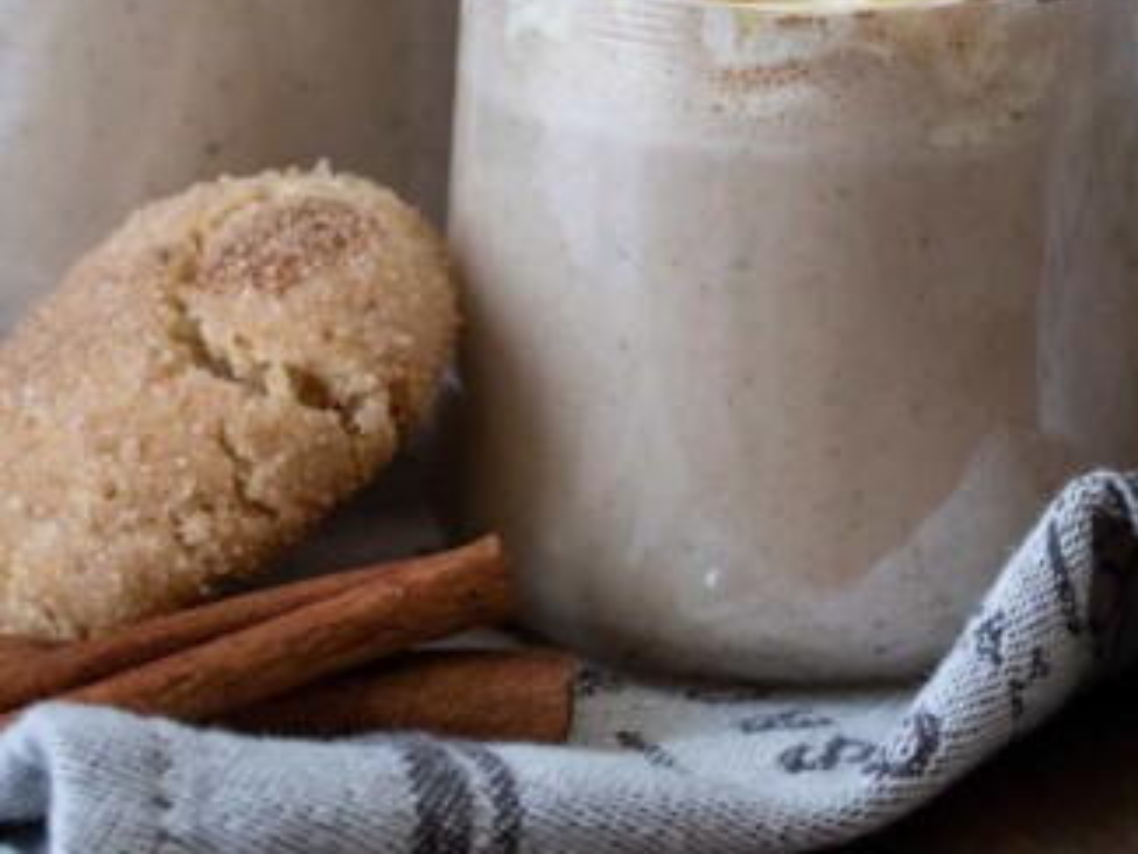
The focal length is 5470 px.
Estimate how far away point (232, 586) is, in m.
0.577
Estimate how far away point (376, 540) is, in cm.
60.6
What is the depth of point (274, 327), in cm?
56.6
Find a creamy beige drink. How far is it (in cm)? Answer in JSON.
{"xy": [796, 176], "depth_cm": 55.7}
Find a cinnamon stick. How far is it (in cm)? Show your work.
Position in the image: (432, 698)
Endpoints: (229, 719), (572, 687)
Size in the image = √((572 − 229)² + (719 − 687)²) = 344 px
Physical size ≈ 3.5 cm
Depth = focal length × physical size ÷ size in the image = 5470 × 3.5 ÷ 344 = 55.7 cm
